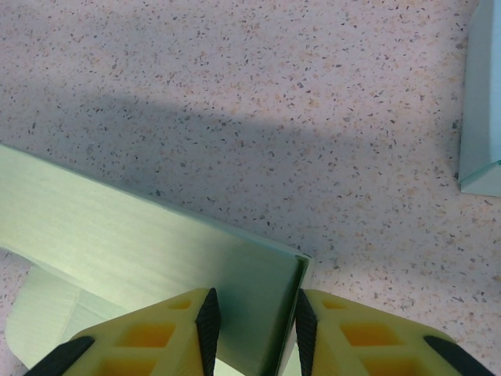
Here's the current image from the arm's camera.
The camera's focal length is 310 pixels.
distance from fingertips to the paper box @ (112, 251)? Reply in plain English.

Something like 5.3 cm.

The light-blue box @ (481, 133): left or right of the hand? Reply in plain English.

Right, that's it.

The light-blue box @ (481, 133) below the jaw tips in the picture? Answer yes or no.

No.

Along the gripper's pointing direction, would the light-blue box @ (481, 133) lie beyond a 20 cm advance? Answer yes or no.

No

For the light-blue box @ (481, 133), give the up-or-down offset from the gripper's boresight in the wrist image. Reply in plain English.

Moving 3.1 cm up aligns it.

